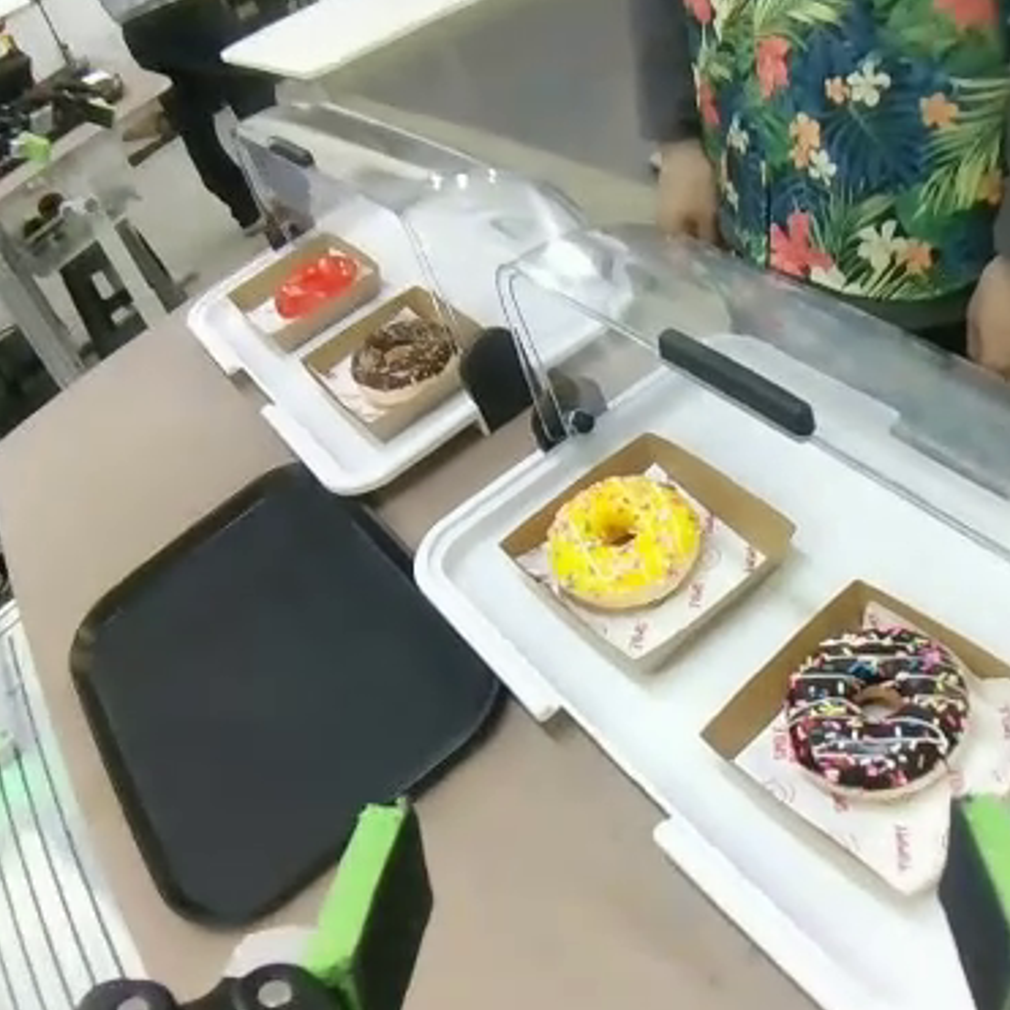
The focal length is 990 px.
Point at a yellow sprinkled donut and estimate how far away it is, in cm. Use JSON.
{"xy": [624, 545], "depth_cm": 58.1}
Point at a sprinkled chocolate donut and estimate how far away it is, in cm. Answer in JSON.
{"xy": [883, 750], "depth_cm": 44.4}
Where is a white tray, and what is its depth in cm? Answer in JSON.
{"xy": [867, 948], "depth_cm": 40.7}
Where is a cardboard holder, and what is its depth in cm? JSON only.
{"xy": [703, 491], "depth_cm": 59.8}
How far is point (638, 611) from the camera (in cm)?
55.7
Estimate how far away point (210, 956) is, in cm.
50.2
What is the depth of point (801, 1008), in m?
0.415
